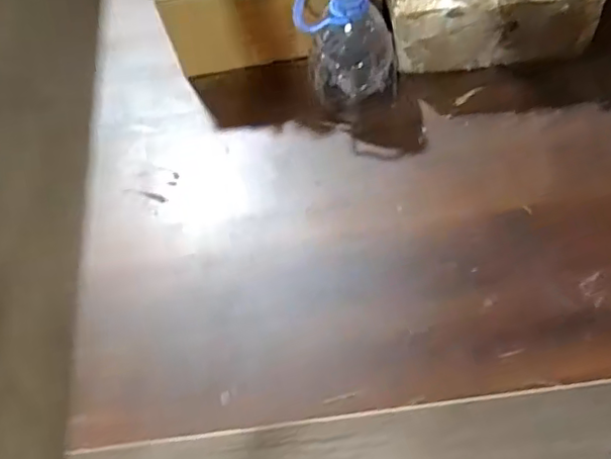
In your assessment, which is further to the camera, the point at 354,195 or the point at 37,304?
the point at 354,195

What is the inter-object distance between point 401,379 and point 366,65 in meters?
0.317

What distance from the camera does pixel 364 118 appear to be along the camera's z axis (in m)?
0.669

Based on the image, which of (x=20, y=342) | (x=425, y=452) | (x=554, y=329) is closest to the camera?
(x=20, y=342)

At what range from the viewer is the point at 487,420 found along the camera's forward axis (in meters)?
0.365

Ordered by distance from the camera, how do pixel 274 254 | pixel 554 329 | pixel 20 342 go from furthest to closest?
pixel 274 254 > pixel 554 329 > pixel 20 342

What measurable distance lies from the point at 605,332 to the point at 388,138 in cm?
28.0

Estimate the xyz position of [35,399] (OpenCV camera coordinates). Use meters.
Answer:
(-0.124, 0.078, 0.291)

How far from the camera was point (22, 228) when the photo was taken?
11.14 inches

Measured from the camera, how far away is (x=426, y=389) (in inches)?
20.99

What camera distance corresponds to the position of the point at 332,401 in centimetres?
55.3

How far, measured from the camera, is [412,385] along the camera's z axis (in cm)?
53.8

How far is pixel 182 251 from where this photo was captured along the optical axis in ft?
2.015

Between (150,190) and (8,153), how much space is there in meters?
0.376

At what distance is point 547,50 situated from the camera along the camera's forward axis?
2.128ft

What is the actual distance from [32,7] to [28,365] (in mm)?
162

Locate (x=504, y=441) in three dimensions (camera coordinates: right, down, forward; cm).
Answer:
(11.7, 12.3, 35.9)

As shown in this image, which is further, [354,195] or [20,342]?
[354,195]

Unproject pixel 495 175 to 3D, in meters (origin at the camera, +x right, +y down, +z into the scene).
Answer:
(0.189, -0.054, 0.595)

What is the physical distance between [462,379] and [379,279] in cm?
11.6

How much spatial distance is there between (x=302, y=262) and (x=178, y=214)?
0.141 metres

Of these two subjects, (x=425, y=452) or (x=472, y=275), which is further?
(x=472, y=275)

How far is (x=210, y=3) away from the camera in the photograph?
0.631m
